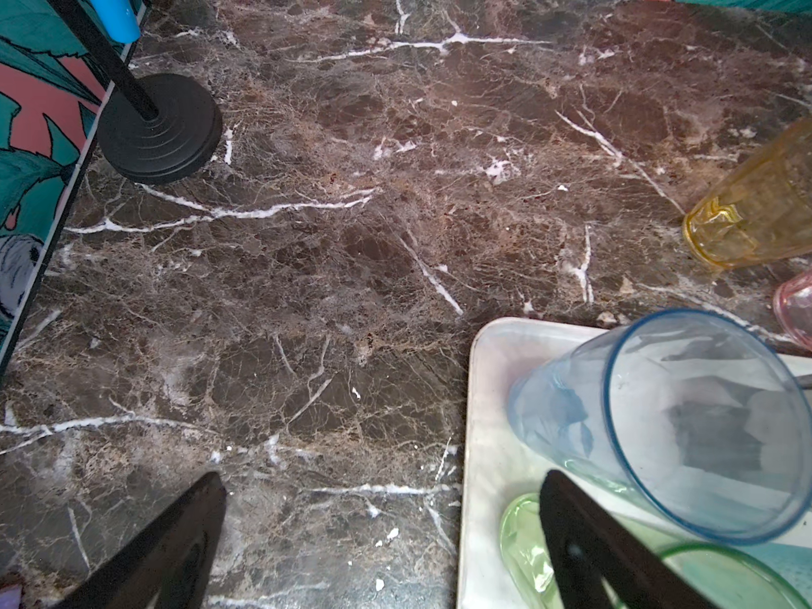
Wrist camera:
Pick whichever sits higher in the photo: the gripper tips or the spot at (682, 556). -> In the photo, the gripper tips appear higher than the spot at (682, 556).
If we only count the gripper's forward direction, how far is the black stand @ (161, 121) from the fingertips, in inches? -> 11.5 in in the pointing direction.
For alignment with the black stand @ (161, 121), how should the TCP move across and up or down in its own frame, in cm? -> Move the gripper 20.4 cm to the left and 7.9 cm up.
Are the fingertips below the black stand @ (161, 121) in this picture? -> Yes.
